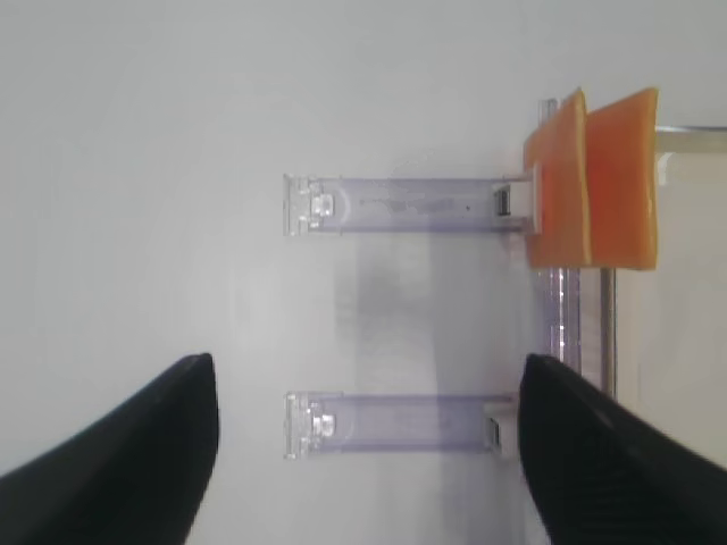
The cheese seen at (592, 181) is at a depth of 11.3in.
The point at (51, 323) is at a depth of 14.1in.
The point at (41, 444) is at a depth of 14.0in.
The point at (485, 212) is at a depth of 14.2in.
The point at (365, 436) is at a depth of 14.1in.
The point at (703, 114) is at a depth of 14.3in.
